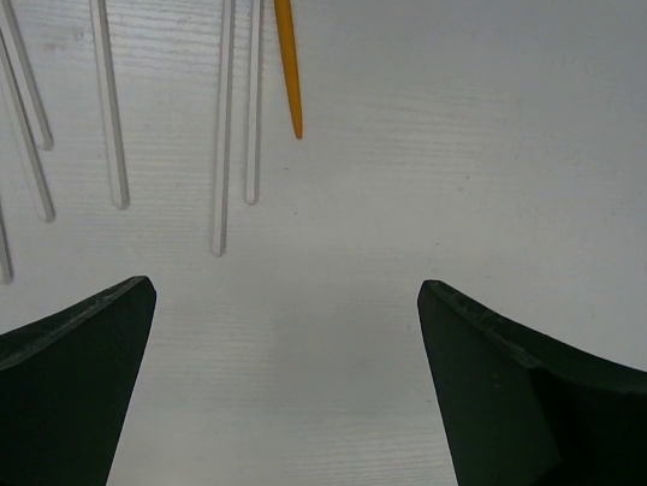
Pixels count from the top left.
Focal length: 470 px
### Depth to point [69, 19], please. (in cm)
23.6 cm from the camera.

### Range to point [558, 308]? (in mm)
About 318 mm.

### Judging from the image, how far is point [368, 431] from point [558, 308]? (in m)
About 0.150 m apart.

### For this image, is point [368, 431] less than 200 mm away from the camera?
no

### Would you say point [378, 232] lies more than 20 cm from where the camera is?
yes

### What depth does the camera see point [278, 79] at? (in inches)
It's 10.2 in away.

